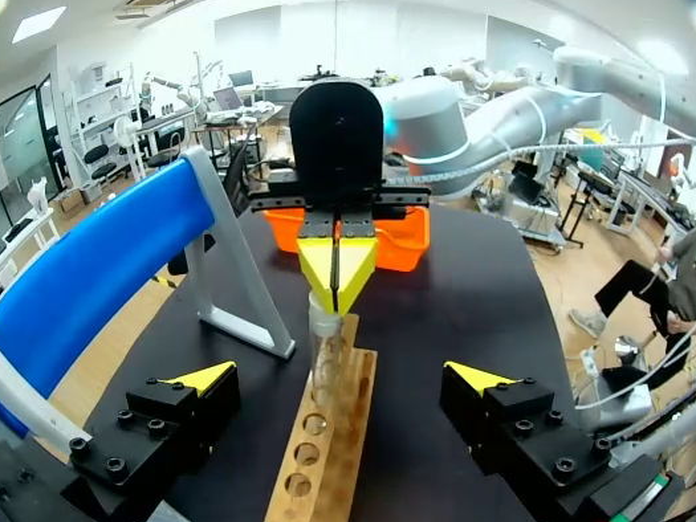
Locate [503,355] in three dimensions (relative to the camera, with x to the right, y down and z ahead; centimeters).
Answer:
(23.6, 14.2, 36.4)

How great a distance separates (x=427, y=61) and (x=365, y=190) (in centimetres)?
504.9

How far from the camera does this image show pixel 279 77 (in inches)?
176.31

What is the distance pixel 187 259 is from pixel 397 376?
0.302 metres

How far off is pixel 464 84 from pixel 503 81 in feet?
0.812

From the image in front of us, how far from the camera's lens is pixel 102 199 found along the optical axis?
8.352 feet

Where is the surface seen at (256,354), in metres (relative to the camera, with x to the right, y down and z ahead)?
(-0.125, 0.128, 0.357)

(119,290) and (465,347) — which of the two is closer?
(119,290)

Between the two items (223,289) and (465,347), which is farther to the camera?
(223,289)

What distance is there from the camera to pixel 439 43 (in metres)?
3.489

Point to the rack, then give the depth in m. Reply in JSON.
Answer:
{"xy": [322, 463], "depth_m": 0.187}

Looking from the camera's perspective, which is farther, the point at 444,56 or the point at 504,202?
the point at 444,56

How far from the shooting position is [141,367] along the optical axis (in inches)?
12.26

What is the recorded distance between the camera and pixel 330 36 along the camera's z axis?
12.476 feet

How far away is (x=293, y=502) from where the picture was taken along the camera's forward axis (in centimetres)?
15.7

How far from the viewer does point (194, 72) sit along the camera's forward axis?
4145 mm

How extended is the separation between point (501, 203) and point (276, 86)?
4.340 meters

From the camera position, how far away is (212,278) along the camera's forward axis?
1.527 ft

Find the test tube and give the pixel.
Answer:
(325, 354)
